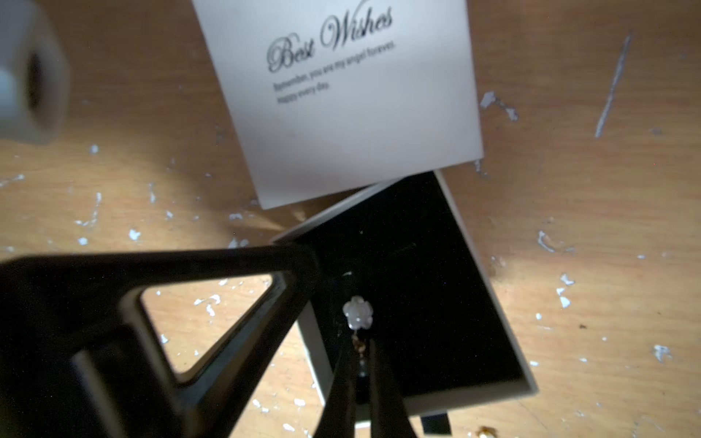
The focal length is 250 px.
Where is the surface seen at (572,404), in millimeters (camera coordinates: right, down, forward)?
(114, 90, 127)

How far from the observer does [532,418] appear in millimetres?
135

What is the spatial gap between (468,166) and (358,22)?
68 mm

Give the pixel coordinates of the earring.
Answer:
(358,312)

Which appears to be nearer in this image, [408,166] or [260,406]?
[408,166]

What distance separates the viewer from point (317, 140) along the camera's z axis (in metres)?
0.081

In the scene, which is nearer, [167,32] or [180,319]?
[167,32]

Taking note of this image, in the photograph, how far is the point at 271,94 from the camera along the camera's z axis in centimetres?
8.0

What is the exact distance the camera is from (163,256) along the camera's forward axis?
0.205 feet

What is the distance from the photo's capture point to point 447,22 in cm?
6.5

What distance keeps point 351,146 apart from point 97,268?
0.222ft

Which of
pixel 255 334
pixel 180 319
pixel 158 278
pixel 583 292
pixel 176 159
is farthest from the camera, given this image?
pixel 180 319

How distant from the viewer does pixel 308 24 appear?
0.239ft

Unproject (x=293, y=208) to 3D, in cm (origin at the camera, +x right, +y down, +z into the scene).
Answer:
(-3.1, -0.5, 13.0)

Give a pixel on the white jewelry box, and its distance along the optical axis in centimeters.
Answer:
[353, 113], 7.7 centimeters

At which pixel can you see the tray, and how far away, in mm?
(436, 296), 99 mm

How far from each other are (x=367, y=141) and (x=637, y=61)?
3.87 inches

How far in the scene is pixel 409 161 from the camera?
7.7 cm

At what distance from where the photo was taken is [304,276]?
9.8 cm

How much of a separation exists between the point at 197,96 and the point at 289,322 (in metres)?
0.113
